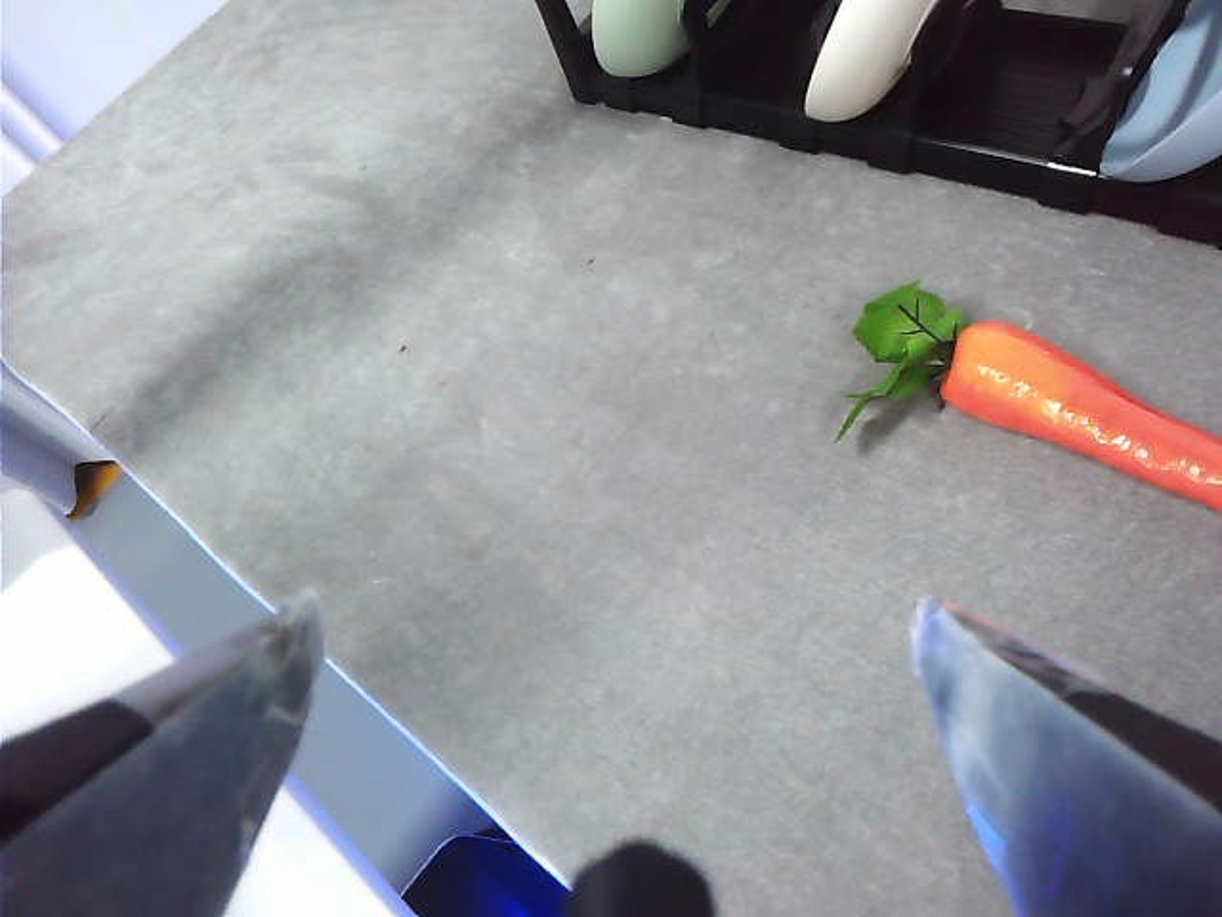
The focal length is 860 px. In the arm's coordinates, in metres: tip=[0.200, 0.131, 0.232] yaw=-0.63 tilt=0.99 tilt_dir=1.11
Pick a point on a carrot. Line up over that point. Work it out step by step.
Carrot: pixel (1003, 373)
Where the gripper would land: (764, 871)
Error right in the image ≈ 0.115 m
Error up in the image ≈ 0.174 m
Image right, in the arm's axes = (cos(yaw), sin(yaw)) = (cos(-0.63), sin(-0.63)) = (0.808, -0.589)
Image up, in the arm's axes = (-sin(yaw), cos(yaw)) = (0.589, 0.808)
Move = error right × image right + error up × image up = 0.115 × (0.808, -0.589) + 0.174 × (0.589, 0.808) = (0.195, 0.073) m
Goal = tip + move = (0.200, 0.131) + (0.195, 0.073) = (0.395, 0.204) m
Distance to move = √(0.195² + 0.073²) = 0.208 m
Already lined up (within 0.02 m)? 0.208 ≥ 0.02, so no
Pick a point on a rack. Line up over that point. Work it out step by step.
Rack: pixel (1007, 104)
Where the gripper would land: (764, 871)
Error right in the image ≈ 0.163 m
Error up in the image ≈ 0.371 m
Image right, in the arm's axes = (cos(yaw), sin(yaw)) = (cos(-0.63), sin(-0.63)) = (0.808, -0.589)
Image up, in the arm's axes = (-sin(yaw), cos(yaw)) = (0.589, 0.808)
Move = error right × image right + error up × image up = 0.163 × (0.808, -0.589) + 0.371 × (0.589, 0.808) = (0.350, 0.204) m
Goal = tip + move = (0.200, 0.131) + (0.350, 0.204) = (0.550, 0.335) m
Distance to move = √(0.350² + 0.204²) = 0.405 m
Already lined up (within 0.02 m)? 0.405 ≥ 0.02, so no
